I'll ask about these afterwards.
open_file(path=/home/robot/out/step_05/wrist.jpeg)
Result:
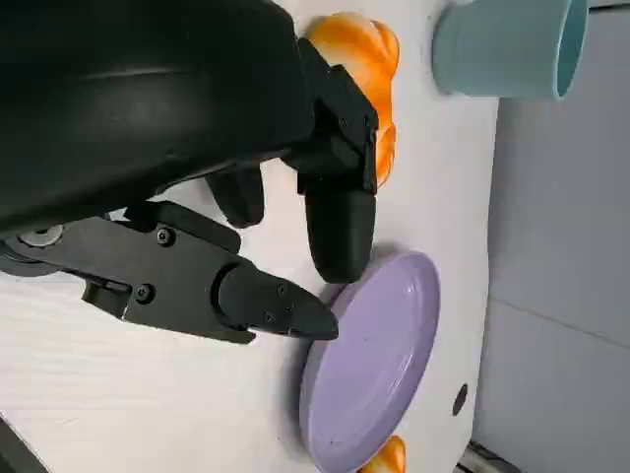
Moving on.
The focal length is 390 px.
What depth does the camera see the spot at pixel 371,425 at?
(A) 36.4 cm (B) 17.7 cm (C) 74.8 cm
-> (A)
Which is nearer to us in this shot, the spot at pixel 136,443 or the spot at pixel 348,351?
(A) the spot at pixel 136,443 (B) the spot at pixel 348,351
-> (A)
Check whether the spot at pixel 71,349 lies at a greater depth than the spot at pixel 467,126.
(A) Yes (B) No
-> (B)
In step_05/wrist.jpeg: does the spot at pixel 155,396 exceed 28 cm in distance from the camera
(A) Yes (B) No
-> (B)
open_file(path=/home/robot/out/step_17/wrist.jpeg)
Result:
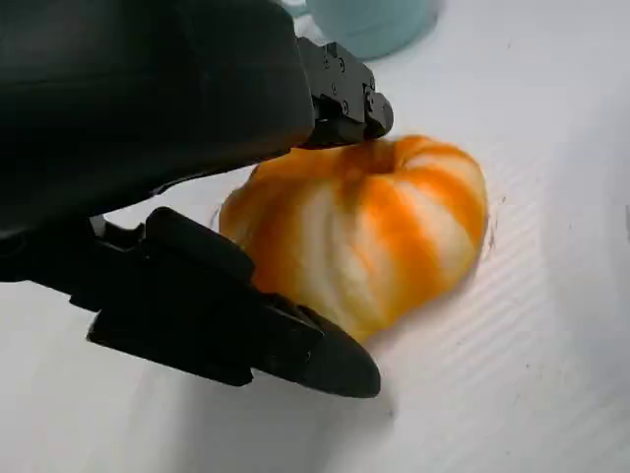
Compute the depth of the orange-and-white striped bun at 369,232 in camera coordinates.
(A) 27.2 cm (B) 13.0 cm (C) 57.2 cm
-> (B)
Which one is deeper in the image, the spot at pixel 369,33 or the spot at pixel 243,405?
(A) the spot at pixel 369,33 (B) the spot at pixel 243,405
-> (A)
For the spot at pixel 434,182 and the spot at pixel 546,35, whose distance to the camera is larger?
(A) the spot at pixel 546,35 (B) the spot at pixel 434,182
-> (A)
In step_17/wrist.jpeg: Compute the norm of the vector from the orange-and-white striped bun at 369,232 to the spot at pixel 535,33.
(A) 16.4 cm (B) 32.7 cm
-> (A)
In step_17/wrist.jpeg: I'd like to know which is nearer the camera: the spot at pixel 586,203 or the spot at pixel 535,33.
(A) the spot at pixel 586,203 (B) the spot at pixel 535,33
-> (A)
